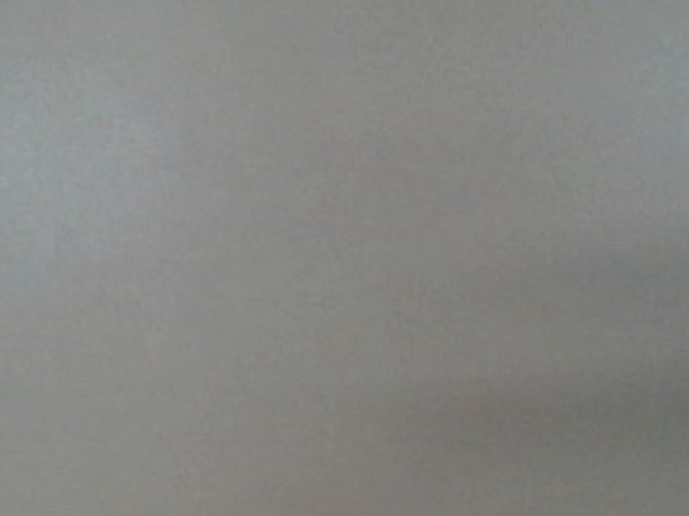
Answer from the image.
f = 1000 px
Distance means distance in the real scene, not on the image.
[request] How far from the spot at pixel 127,42 is the spot at pixel 140,483?
[reply] 0.27 m.
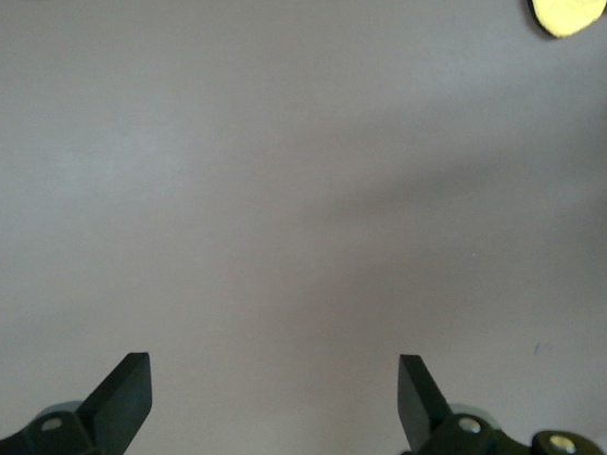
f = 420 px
[request] How far from the spot at pixel 91,125 is the spot at pixel 337,215?
[reply] 0.32 m.
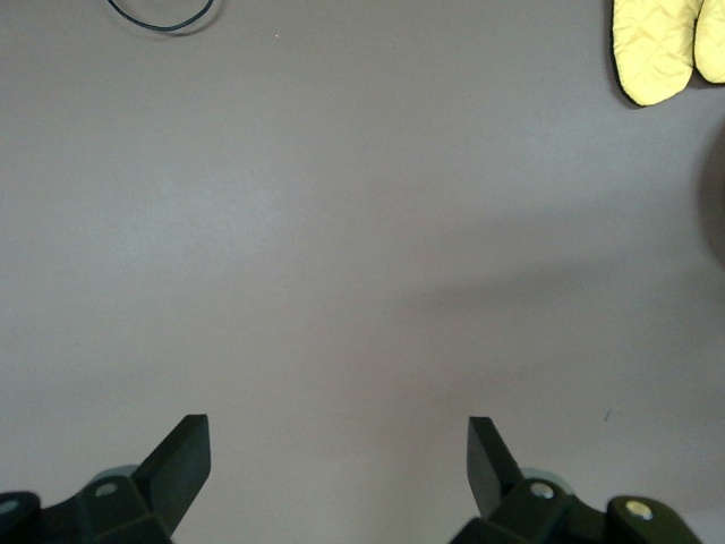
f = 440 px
[request] How far from the spot at pixel 466,130 is the spot at pixel 159,431?
[reply] 0.59 m.
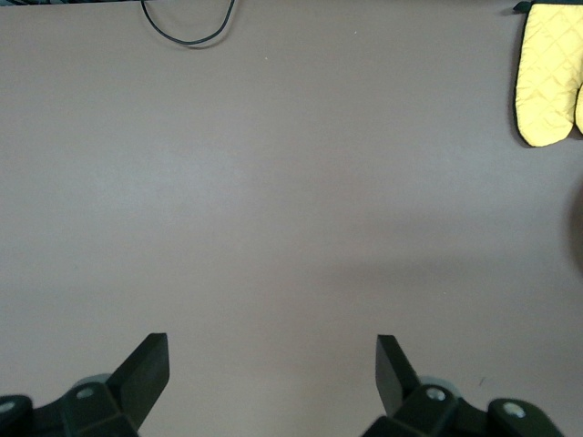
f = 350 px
[request] How far from the spot at pixel 303,241 is the spot at pixel 530,348?
[reply] 0.45 m.
